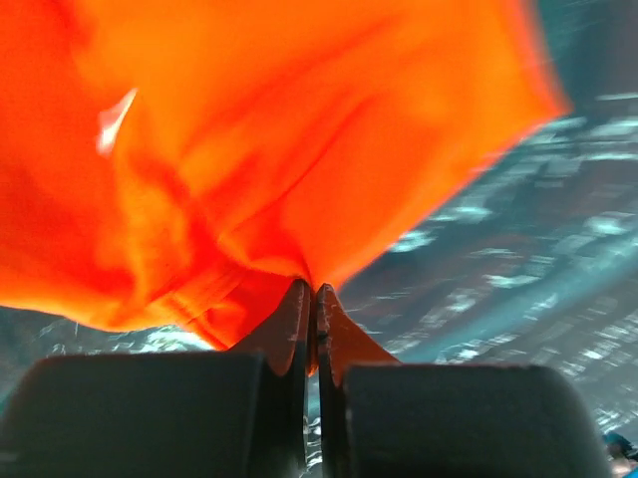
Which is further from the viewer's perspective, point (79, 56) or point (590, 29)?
point (590, 29)

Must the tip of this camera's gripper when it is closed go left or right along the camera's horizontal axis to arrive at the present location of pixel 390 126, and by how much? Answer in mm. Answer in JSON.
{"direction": "right", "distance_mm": 38}

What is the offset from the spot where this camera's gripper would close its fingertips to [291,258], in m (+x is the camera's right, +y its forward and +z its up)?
(-0.012, 0.038, 0.012)

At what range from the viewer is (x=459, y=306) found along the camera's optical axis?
32.8 centimetres

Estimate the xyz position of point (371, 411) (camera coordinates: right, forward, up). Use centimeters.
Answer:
(0.4, 3.2, -1.4)

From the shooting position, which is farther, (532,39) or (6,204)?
(532,39)

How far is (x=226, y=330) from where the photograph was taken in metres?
0.194

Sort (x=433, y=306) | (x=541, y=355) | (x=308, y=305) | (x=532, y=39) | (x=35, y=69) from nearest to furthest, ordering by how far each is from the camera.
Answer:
1. (x=308, y=305)
2. (x=35, y=69)
3. (x=532, y=39)
4. (x=433, y=306)
5. (x=541, y=355)

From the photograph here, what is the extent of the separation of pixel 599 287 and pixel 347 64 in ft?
1.126

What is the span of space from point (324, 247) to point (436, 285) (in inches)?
5.82

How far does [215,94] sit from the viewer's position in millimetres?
178

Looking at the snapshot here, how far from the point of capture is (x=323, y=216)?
196mm

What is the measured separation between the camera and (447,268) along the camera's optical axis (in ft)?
0.993

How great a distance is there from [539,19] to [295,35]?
15.2cm

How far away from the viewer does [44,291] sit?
16.8 centimetres

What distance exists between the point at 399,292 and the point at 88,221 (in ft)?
0.699

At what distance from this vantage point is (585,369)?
0.443 m

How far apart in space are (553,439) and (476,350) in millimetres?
369

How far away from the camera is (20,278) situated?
16.4 cm

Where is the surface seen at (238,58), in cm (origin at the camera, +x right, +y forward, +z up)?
(-3.7, 17.5, 8.4)

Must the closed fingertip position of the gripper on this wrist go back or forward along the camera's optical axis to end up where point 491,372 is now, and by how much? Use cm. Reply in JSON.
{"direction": "back", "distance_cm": 11.5}

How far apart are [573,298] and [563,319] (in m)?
0.025

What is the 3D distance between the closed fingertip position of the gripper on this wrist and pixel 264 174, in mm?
74

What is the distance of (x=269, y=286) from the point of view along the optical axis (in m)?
0.189

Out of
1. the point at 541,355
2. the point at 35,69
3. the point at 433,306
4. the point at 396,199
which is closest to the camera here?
the point at 35,69

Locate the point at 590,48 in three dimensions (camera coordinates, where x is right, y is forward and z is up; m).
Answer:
(0.172, 0.245, 0.124)

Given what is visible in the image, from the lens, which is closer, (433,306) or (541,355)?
(433,306)
